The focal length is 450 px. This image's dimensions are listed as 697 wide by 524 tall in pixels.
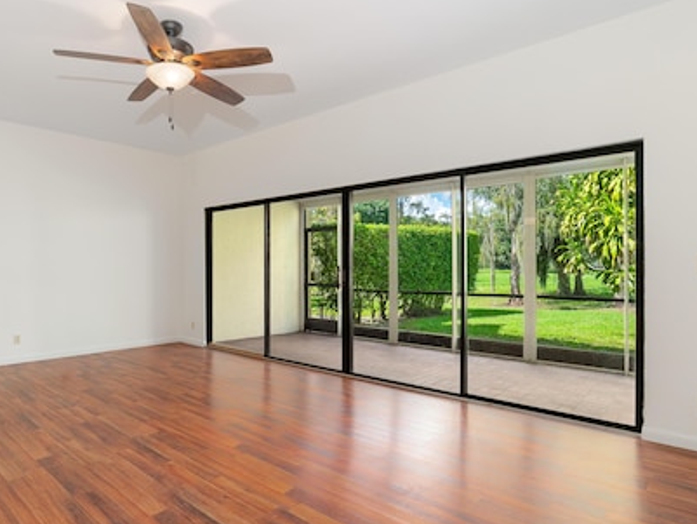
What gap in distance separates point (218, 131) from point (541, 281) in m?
4.63

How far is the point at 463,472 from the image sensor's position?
272 cm

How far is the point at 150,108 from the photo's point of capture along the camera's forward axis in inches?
189

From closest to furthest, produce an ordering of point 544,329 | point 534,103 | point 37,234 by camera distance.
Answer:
point 534,103 → point 37,234 → point 544,329

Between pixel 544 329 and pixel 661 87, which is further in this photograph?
pixel 544 329

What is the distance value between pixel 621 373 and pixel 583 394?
1.24 meters

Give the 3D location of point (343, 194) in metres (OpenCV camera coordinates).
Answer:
(-0.12, -0.75, 5.11)

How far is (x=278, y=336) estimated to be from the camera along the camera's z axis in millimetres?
7600

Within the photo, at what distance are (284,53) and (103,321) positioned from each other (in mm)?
4439

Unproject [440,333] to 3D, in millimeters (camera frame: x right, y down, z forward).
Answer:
(1278, 1076, 6966)

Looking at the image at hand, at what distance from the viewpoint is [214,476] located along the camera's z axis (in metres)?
2.43

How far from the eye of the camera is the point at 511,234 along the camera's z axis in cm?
626

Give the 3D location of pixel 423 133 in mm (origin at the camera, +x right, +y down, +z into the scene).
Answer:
(653, -1225, 4517)

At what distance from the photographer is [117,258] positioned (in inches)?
238

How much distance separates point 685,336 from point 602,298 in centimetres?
264

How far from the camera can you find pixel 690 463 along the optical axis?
3080 millimetres

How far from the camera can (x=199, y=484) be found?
2.31 metres

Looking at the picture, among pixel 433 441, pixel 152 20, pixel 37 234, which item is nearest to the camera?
pixel 152 20

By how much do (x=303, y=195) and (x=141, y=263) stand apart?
2832 millimetres

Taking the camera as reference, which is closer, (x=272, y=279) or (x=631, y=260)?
(x=631, y=260)

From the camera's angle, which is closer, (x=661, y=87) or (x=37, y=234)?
(x=661, y=87)

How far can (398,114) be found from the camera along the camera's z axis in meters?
4.67

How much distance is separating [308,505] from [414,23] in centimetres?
328
